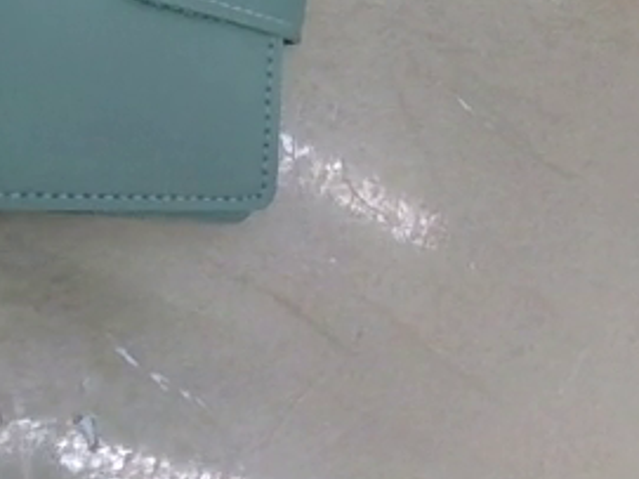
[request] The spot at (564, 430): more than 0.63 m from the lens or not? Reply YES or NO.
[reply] NO
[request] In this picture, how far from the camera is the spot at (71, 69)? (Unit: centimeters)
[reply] 18.3 cm
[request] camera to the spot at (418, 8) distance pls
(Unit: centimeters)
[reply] 23.1 cm
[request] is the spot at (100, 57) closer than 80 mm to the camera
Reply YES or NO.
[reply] NO
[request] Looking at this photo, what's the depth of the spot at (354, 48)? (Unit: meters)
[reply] 0.226 m
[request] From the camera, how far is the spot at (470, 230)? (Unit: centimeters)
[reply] 24.8 cm
